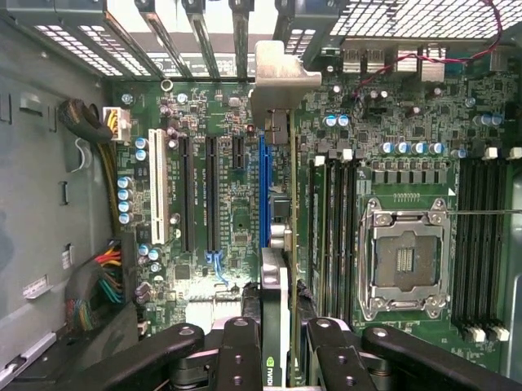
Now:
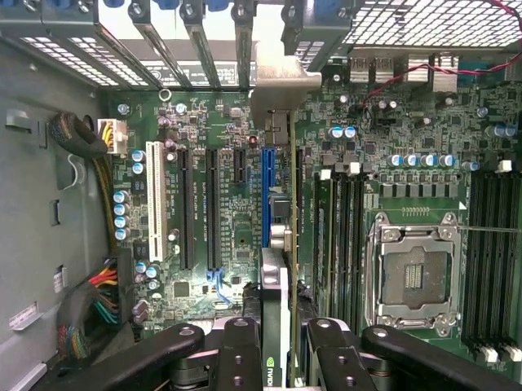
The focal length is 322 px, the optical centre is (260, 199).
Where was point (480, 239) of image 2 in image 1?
[469, 223]
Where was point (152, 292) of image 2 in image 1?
[154, 275]
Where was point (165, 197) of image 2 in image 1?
[167, 183]
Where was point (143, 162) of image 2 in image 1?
[145, 149]
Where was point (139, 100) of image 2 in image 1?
[142, 90]
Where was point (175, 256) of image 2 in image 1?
[176, 239]
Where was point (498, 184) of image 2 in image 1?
[485, 170]
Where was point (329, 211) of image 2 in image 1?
[323, 195]
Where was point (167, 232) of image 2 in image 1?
[169, 216]
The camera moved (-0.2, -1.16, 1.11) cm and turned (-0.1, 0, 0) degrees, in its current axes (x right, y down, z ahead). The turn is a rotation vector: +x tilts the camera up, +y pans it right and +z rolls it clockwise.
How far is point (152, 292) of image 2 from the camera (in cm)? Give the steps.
Same point in image 1: (154, 275)
Lens distortion: small
Without the rotation = (154, 275) rotated by (0.1, 0, 0) degrees = (154, 274)
Shift in y = 274 - 292 = -18 px
Pixels from centre = 274 - 199 = 75 px
Depth = (focal length · move down - pixels from centre · move ahead) / shift = (322 · (-1.16) - 75 · 1.11) / (-18) = (-373.52 - 83.25) / (-18) = -456.77 / (-18) = 25.4 cm
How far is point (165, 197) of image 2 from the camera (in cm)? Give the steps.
Same point in image 1: (167, 183)
Lens distortion: small
Without the rotation = (167, 183) rotated by (0.1, 0, 0) degrees = (167, 182)
Shift in y = 182 - 197 = -15 px
Pixels from centre = 182 - 199 = -17 px
Depth = (focal length · move down - pixels from centre · move ahead) / shift = (322 · (-1.16) - (-17) · 1.11) / (-15) = (-373.52 - (-18.87)) / (-15) = -354.65 / (-15) = 23.6 cm
